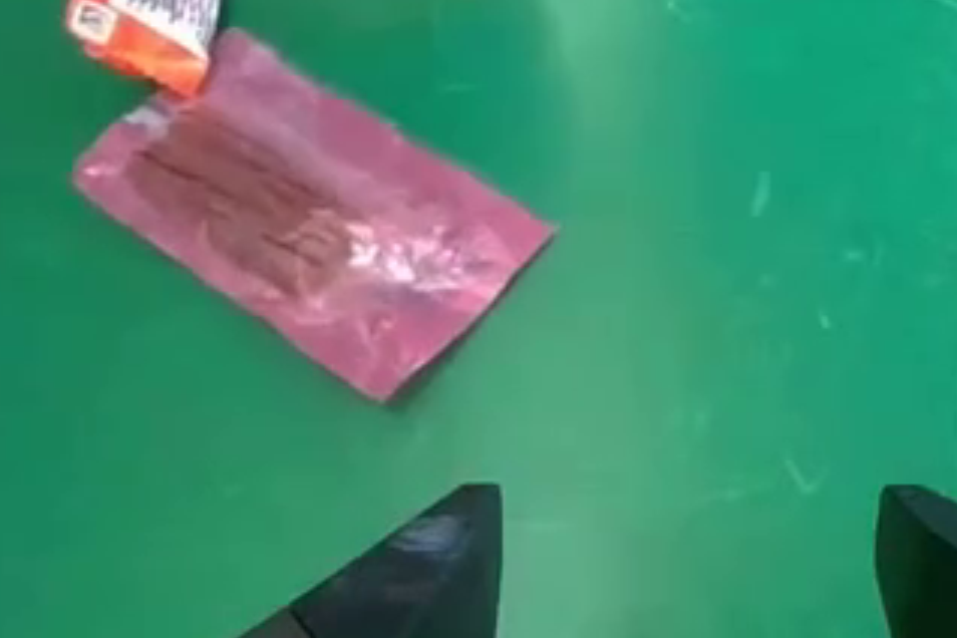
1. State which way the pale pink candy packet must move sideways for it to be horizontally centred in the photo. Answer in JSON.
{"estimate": "right"}
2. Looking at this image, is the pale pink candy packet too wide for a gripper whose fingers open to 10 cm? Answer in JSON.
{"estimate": false}
